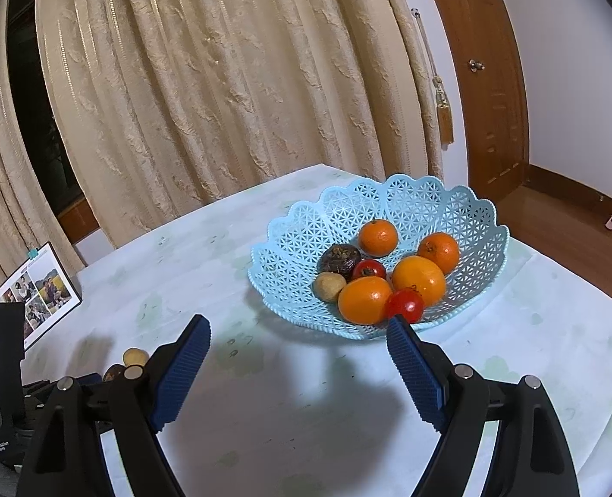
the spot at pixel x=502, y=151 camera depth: 53.5 in
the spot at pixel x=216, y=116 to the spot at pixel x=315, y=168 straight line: 14.5 in
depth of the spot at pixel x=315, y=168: 22.3 in
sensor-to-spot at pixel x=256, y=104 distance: 26.9 in
